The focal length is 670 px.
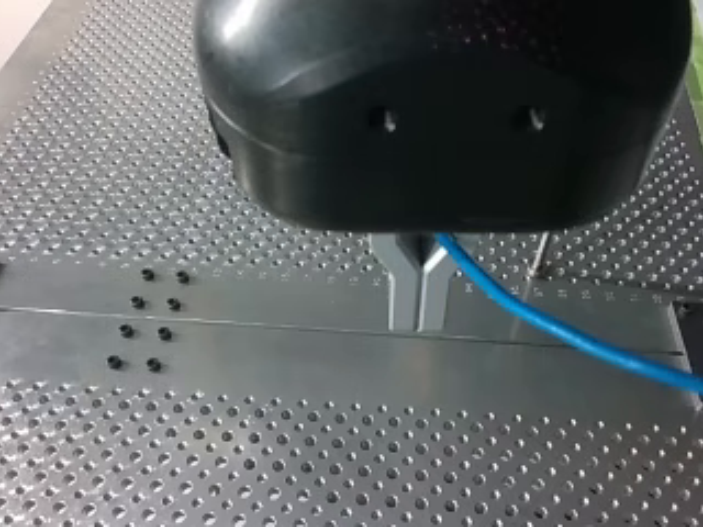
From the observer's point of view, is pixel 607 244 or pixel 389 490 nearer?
pixel 389 490

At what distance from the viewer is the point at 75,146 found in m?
0.70

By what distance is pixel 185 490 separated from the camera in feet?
1.50

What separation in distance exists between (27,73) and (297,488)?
1.971 feet

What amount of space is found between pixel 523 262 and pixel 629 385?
141 mm

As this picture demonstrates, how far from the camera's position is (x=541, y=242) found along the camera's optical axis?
0.56 m

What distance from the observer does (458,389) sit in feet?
1.66

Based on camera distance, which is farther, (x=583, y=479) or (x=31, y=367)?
(x=31, y=367)

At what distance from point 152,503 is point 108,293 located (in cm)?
19.6

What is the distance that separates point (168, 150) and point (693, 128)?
0.56 meters

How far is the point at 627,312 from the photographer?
1.823 ft

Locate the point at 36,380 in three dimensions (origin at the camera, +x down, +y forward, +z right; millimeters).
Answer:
(89, 510, -238)

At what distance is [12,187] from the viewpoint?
25.88 inches

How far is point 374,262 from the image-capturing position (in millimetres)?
594

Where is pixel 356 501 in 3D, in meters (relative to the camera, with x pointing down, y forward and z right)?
(0.162, 0.450, 0.004)

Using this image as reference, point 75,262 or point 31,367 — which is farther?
point 75,262

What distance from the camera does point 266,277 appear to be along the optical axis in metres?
0.58

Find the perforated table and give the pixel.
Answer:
[115, 438]
